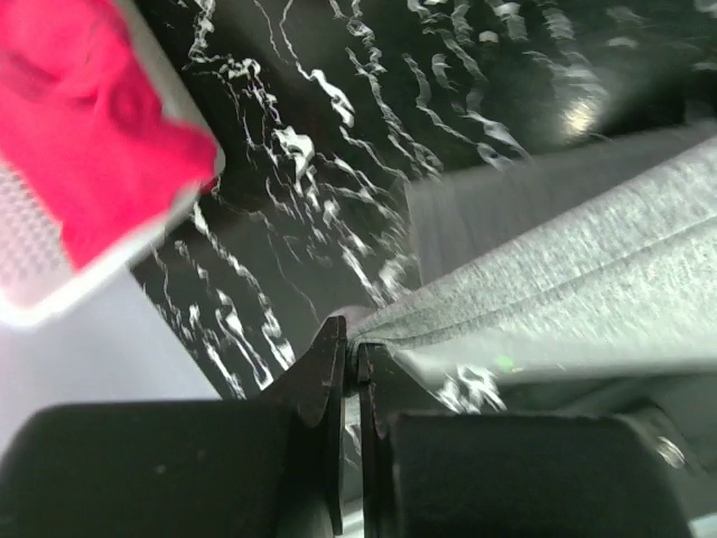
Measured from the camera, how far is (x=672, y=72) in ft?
0.969

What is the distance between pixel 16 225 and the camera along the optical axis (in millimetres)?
431

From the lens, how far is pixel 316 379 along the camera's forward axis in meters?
0.093

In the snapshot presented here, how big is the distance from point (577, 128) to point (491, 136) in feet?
0.201

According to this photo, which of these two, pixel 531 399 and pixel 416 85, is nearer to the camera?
pixel 416 85

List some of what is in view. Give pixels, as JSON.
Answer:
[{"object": "grey cloth", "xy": [583, 269]}]

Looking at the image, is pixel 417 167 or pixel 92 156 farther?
pixel 417 167

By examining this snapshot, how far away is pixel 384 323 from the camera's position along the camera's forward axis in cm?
14.4

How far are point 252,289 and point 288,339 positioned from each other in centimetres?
6.0

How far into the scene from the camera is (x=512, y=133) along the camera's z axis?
332mm

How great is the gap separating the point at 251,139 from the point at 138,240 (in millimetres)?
133

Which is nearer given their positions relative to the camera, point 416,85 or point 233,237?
point 416,85

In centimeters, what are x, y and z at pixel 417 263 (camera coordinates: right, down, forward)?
(4.9, -0.8, 37.7)

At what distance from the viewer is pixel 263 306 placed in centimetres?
43.1

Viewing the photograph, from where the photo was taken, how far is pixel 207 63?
38.5 centimetres

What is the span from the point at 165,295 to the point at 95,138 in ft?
0.755

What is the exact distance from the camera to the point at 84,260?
14.08 inches

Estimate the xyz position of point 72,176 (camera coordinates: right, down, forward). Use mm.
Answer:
(-206, -69, 310)
